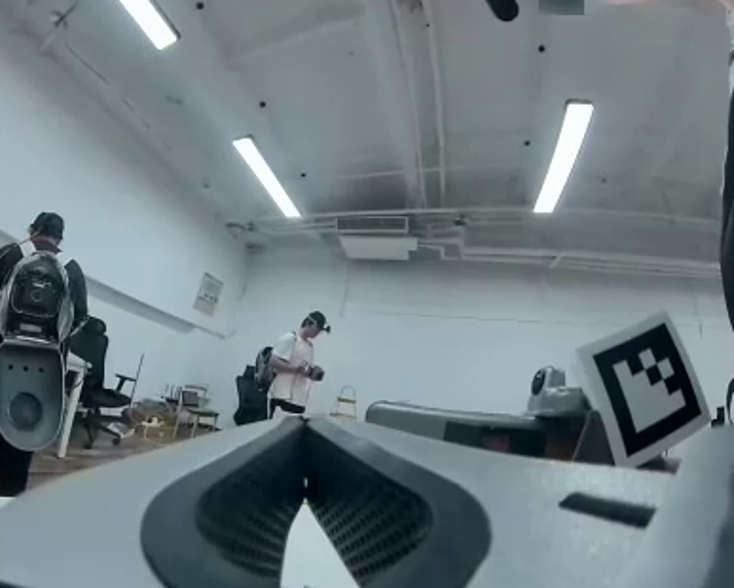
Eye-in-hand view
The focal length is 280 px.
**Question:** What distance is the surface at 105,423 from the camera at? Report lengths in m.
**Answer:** 1.921 m.

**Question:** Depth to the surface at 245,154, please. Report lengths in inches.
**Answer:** 83.6 in.

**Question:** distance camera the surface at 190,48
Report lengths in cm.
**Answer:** 156.9 cm.

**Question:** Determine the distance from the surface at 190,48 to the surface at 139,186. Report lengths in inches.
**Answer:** 59.7 in.

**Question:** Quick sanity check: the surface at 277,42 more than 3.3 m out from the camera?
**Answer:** No.

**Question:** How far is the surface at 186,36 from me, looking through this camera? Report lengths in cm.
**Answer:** 147.2 cm.

